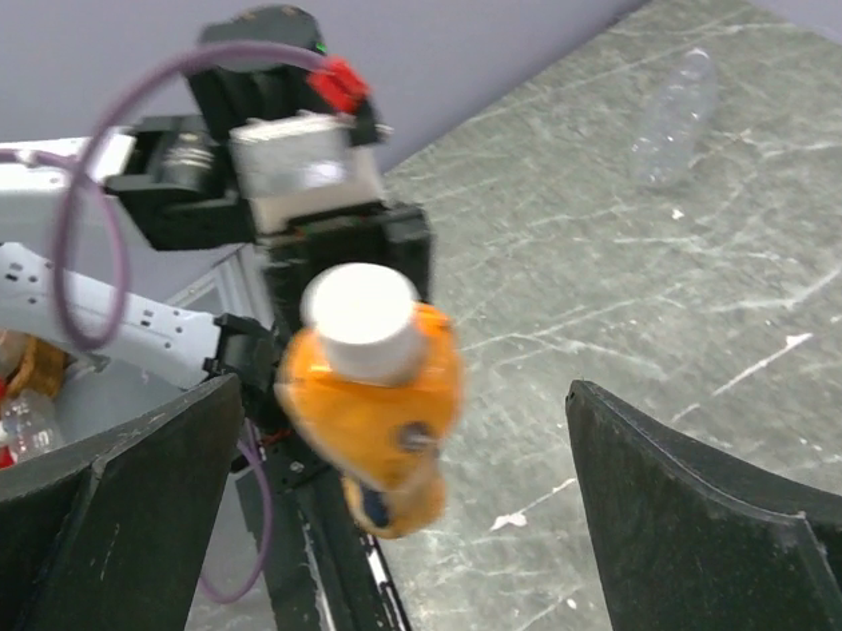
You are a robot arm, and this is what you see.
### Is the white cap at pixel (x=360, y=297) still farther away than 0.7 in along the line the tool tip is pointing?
Yep.

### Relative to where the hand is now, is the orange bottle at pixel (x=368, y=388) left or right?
Left.

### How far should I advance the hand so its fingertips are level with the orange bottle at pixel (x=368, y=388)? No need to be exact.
2 cm.

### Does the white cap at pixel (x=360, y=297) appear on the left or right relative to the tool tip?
The answer is left.

